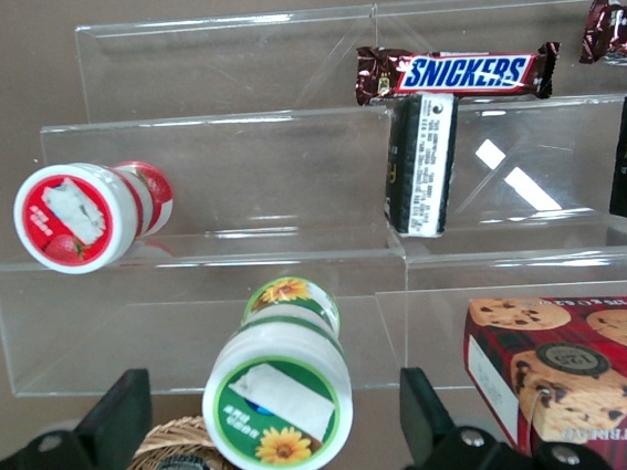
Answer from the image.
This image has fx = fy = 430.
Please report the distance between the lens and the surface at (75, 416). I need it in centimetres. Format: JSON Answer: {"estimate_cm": 42.0}
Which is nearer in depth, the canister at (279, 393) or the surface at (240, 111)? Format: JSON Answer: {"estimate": "canister at (279, 393)"}
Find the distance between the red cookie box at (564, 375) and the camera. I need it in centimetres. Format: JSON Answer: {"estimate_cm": 15.8}
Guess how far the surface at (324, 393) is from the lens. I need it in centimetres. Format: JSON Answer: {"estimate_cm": 14.9}
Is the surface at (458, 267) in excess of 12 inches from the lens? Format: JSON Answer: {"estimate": false}
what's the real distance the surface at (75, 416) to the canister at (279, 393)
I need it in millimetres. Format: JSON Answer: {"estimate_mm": 374}
